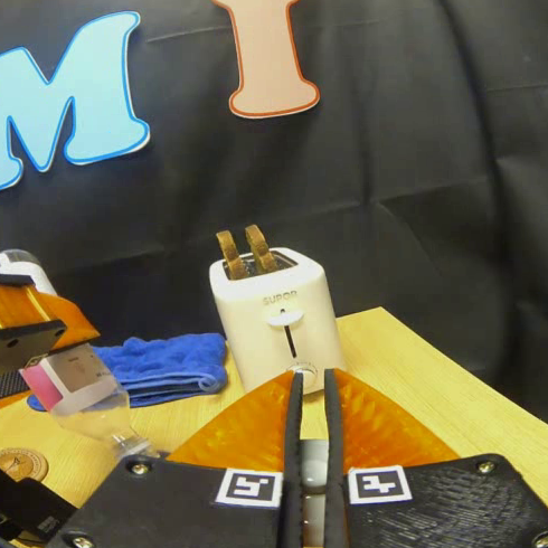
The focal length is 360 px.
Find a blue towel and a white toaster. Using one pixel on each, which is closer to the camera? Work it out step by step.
Blue towel: at (170, 368), depth ≈ 40.8 cm
White toaster: at (275, 304), depth ≈ 34.0 cm
Compare the depths: 34.0 < 40.8
Answer: white toaster
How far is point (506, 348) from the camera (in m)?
0.496
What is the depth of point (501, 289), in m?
0.504
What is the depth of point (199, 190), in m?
0.537
